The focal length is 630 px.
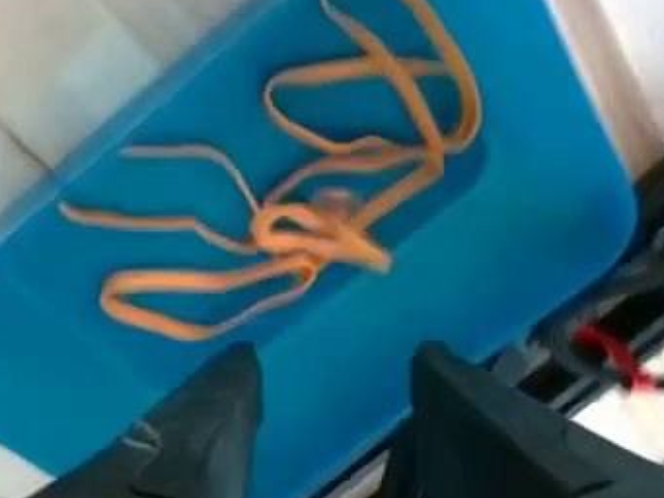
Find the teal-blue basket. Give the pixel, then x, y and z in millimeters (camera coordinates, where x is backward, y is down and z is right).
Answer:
(65, 364), at (-236, 44, -102)

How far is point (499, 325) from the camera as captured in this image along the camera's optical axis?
0.213 meters

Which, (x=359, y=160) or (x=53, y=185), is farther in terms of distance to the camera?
(x=359, y=160)

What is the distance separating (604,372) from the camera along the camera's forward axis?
0.271 metres

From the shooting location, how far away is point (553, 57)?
0.177 m

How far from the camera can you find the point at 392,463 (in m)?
0.241

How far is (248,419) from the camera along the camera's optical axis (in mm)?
87

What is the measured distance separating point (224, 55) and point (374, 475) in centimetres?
20.0

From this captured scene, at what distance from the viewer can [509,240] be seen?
23.5cm

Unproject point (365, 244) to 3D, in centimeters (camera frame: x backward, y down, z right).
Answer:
(-24.9, -0.2, 1.2)

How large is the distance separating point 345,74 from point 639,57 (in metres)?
0.117

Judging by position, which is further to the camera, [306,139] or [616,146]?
[616,146]

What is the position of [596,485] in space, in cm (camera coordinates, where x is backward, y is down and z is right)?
(-6.3, 2.3, 2.6)

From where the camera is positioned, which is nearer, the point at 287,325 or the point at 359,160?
the point at 359,160

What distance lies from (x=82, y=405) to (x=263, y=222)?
0.313ft

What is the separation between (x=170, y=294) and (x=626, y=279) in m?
0.188

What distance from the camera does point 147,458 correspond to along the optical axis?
0.210 ft

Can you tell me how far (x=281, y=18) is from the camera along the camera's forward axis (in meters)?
0.206
